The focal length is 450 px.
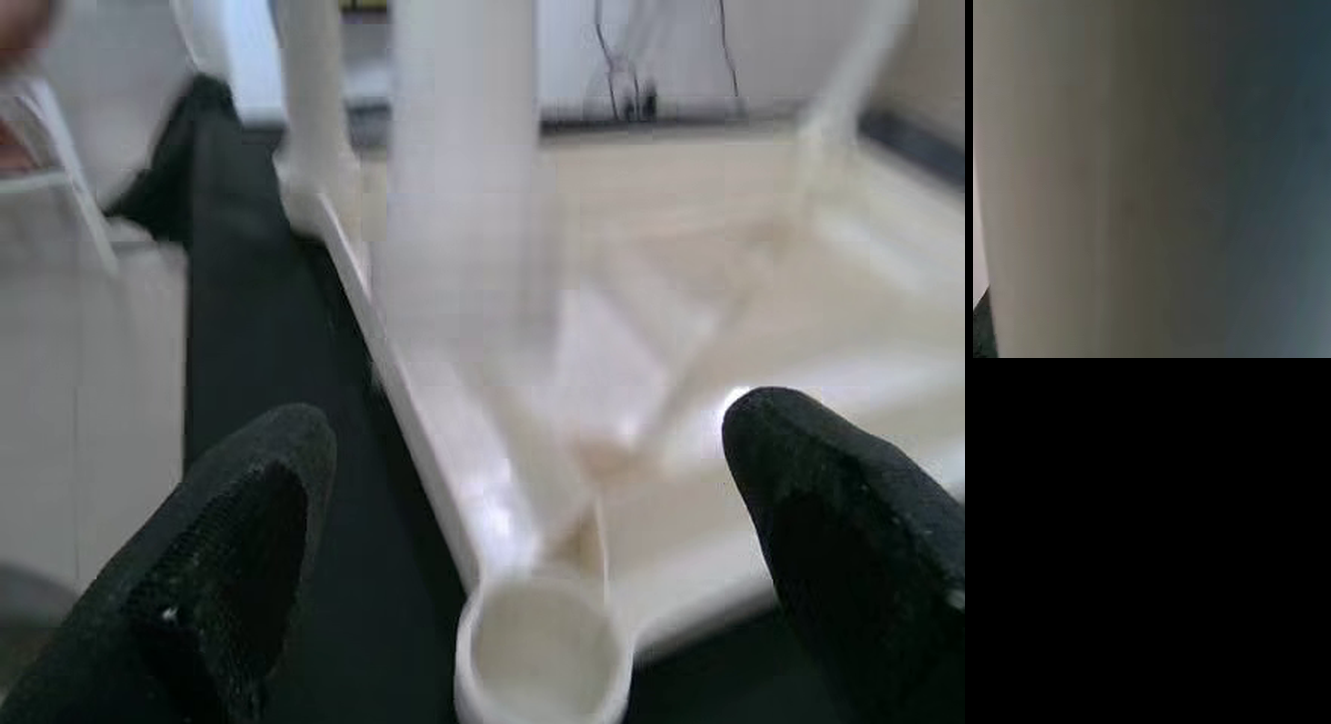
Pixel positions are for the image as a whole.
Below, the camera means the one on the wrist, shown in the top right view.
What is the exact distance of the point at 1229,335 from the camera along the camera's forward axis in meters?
0.056

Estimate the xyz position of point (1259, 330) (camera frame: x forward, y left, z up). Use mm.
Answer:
(57, -13, -19)

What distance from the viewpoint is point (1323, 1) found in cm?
4.8

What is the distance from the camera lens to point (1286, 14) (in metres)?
0.048

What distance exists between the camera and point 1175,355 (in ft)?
0.187

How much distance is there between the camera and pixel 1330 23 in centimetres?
4.9

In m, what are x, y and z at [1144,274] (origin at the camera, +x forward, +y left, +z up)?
(0.054, 0.001, -0.011)

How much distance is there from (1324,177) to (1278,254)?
1.0cm

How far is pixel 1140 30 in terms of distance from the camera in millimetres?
47

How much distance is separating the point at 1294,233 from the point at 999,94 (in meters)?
0.039

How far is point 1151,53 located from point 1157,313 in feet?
0.099

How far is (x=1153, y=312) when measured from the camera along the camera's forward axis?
2.17 inches

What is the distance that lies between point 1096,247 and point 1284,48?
1.15 inches

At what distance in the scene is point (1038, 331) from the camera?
0.195 feet

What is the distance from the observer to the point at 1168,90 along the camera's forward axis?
0.048 meters

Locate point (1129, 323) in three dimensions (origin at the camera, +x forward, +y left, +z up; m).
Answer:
(0.056, 0.003, -0.018)

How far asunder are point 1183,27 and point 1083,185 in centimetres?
2.0
